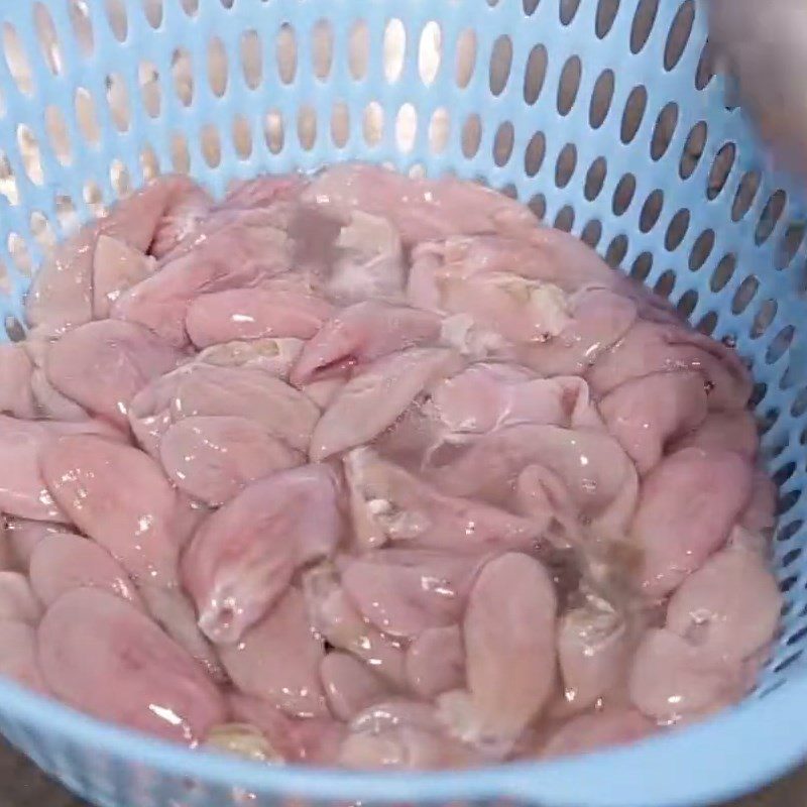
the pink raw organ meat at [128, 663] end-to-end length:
2.2 inches.
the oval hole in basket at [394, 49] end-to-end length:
0.9 inches.
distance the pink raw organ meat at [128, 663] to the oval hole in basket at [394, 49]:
10.4 inches.
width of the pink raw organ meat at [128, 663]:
1.2 inches.
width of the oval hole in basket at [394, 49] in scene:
0.3 inches.
